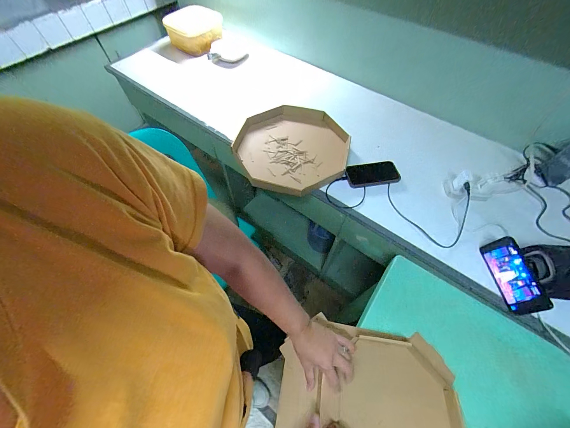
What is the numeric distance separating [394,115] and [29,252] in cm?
112.6

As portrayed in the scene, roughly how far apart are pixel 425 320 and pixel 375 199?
331mm

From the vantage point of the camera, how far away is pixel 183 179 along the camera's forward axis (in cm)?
25.2

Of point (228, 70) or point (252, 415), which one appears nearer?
point (252, 415)

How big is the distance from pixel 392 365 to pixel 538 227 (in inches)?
23.29

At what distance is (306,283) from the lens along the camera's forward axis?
1335mm

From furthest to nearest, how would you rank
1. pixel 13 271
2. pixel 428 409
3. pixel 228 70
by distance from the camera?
1. pixel 228 70
2. pixel 428 409
3. pixel 13 271

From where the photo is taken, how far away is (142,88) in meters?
1.07

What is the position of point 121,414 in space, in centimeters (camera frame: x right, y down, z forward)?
(-10.2, 12.6, 15.6)

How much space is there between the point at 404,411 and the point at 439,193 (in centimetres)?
55.6

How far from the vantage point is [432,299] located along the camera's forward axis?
60.9cm

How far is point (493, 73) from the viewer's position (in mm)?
757

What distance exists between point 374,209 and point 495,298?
34.0 centimetres

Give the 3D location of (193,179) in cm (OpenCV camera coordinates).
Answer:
(-9.7, -3.6, 26.4)

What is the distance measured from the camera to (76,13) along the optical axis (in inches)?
53.08

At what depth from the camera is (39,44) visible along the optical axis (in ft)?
4.11

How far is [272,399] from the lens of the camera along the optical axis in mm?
1045

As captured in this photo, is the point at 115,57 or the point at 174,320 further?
the point at 115,57

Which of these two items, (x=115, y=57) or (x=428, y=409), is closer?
(x=428, y=409)

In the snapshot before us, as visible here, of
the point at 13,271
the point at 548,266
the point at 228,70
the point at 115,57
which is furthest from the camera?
the point at 115,57

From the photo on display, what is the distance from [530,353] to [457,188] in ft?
1.36

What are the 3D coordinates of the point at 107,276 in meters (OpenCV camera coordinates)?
(-0.109, 0.038, 0.153)

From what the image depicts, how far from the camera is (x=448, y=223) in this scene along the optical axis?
690 mm
